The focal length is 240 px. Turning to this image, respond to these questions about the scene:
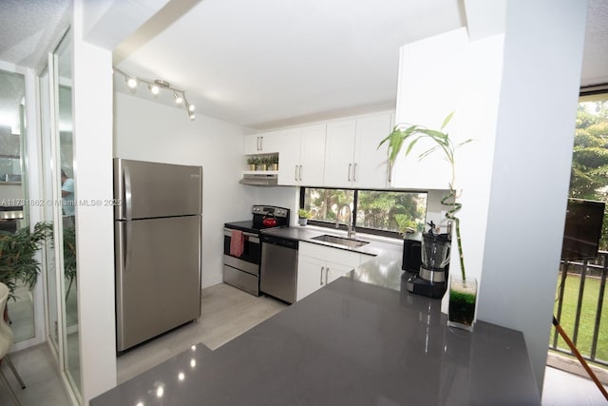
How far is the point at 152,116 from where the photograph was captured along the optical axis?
278cm

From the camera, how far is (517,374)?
742 millimetres

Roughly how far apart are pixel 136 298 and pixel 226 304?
1.15 metres

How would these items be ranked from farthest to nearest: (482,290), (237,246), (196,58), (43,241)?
(237,246) → (43,241) → (196,58) → (482,290)

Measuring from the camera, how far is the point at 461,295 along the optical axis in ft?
3.13

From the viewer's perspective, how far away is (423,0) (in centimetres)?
115

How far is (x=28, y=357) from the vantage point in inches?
79.1

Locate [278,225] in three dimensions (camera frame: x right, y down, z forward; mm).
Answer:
(-368, 333, 3541)

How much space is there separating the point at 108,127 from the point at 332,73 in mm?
1542

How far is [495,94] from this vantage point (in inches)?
37.2

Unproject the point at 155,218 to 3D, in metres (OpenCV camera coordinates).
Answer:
(-1.32, 0.14, 2.15)

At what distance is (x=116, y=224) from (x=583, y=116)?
3.72m

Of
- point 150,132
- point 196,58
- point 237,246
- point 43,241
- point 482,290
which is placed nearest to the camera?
point 482,290

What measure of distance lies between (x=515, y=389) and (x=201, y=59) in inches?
91.8

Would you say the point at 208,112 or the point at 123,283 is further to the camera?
the point at 208,112

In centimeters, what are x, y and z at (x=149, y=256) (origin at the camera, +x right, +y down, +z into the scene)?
(-136, 47, 214)

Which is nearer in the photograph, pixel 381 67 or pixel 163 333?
pixel 381 67

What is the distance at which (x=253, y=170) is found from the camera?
374 cm

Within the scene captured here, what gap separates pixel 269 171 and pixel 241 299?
1761mm

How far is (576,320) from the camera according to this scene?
1.98m

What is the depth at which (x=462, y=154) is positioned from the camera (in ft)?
3.31

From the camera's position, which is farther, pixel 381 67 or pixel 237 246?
pixel 237 246

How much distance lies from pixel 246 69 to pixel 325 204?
2050 mm
